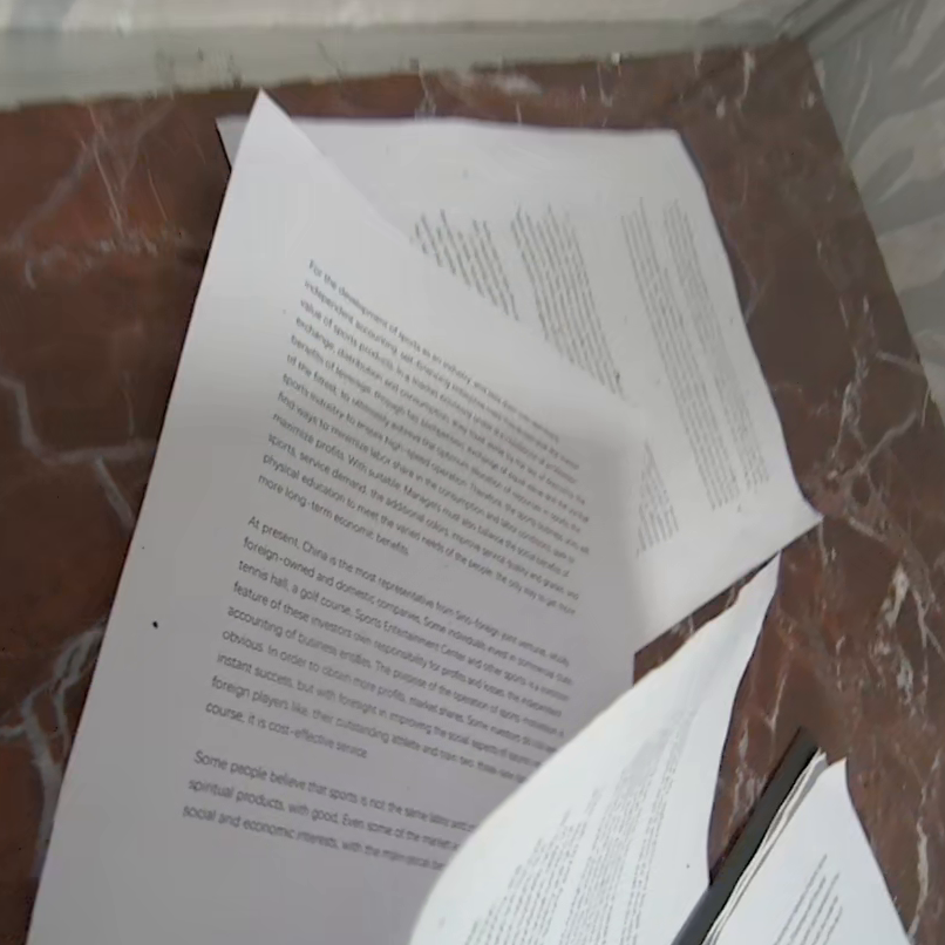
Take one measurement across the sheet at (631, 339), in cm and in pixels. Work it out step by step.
True size ≈ 24.1 cm
Edge pixels: (484, 123), (775, 550)
Size in pixels = √((775 − 484)² + (550 − 123)²) = 517 px
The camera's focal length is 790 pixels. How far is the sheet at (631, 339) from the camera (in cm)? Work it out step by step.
Depth = focal length × true size ÷ size in pixels = 790 × 24.1 ÷ 517 = 36.8 cm
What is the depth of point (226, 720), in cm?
21.5
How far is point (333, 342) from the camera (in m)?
0.259
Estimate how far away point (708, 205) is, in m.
0.426
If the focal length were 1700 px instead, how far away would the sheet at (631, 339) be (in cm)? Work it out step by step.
Depth = focal length × true size ÷ size in pixels = 1700 × 24.1 ÷ 517 = 79.2 cm
